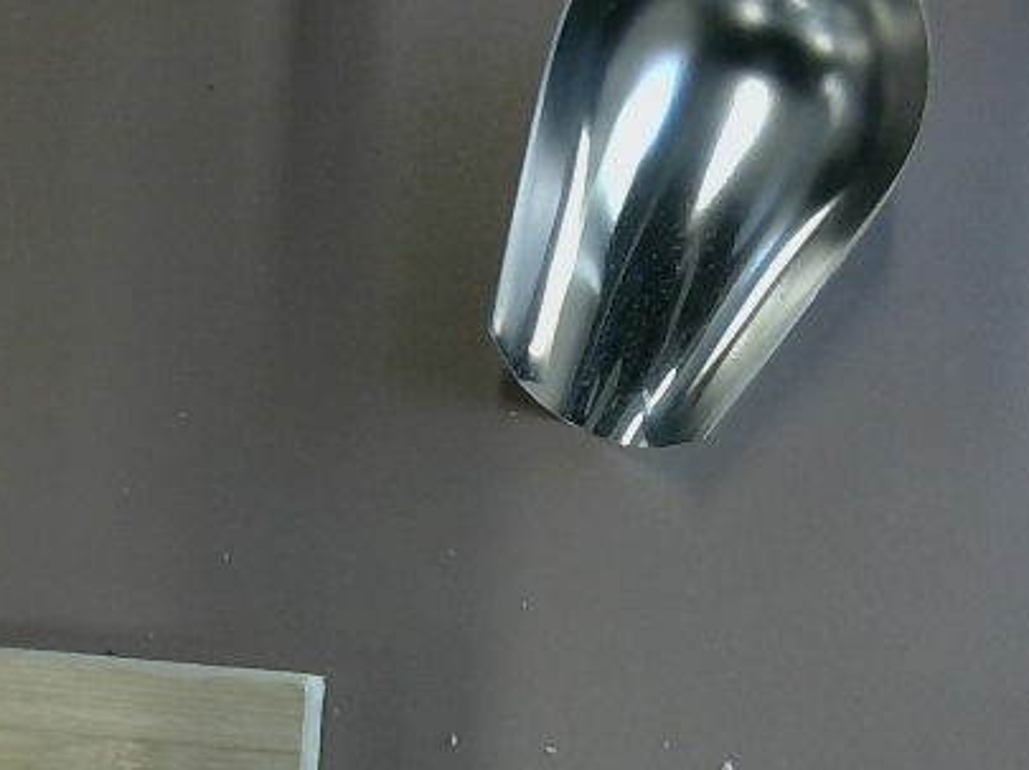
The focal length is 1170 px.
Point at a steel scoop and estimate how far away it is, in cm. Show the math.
Pixel: (707, 161)
Opposite edges: (529, 131), (875, 212)
Size in the image = sqrt((875 - 529)^2 + (212 - 131)^2) = 355 px
Actual size: about 9.4 cm
Distance = focal length * actual size / size in the image = 1170 * 9.4 / 355 = 31.0 cm
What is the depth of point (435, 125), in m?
0.348
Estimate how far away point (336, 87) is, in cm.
34.9
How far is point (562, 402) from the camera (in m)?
0.335
